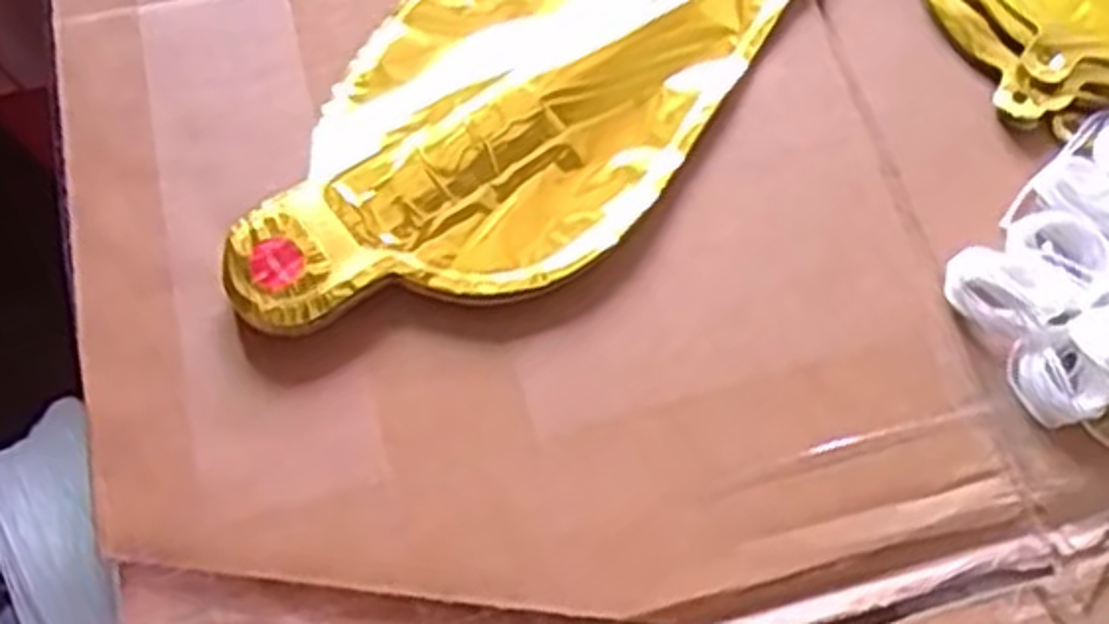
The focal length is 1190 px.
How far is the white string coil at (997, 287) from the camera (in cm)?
35.3
